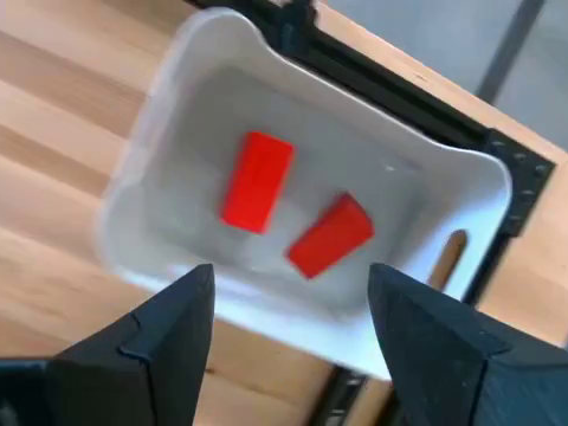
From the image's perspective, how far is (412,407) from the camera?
8.4 centimetres

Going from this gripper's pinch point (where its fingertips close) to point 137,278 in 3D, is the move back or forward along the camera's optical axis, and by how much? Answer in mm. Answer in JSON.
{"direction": "forward", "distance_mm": 78}

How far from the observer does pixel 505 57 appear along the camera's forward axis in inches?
48.75

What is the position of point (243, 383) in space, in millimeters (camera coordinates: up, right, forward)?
(-134, -32, 298)

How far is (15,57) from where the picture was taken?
0.232 m

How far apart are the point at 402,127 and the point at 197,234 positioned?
15.5 cm

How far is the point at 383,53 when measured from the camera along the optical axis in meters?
0.280

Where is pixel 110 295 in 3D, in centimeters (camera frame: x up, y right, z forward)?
(-5.9, -12.5, 26.6)

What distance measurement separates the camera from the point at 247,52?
0.720ft

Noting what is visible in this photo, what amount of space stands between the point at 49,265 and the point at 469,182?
0.928 ft

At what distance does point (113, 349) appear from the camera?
0.192 ft

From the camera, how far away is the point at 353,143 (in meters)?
0.285

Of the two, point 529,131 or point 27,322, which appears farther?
point 529,131

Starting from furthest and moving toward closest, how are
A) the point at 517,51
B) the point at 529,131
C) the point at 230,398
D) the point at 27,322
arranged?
the point at 517,51 > the point at 529,131 > the point at 230,398 > the point at 27,322

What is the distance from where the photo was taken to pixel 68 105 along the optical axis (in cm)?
24.4

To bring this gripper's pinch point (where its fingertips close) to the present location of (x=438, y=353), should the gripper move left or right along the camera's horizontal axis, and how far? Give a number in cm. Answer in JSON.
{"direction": "right", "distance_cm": 2.6}

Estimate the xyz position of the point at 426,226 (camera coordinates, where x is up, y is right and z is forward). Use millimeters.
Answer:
(-10, 101, 280)

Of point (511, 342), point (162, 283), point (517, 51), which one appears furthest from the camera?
point (517, 51)

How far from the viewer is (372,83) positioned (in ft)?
0.880

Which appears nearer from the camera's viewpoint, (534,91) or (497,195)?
(497,195)

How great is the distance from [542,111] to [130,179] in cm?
146.2

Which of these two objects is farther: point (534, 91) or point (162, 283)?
point (534, 91)

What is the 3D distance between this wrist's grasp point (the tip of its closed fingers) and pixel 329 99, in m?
0.162

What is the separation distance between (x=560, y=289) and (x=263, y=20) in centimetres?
33.1

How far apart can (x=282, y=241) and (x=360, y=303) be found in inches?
3.12

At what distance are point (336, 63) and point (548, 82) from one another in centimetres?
134.2

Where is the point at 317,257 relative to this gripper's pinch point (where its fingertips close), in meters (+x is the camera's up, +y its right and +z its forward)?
(-0.014, 0.022, 0.181)
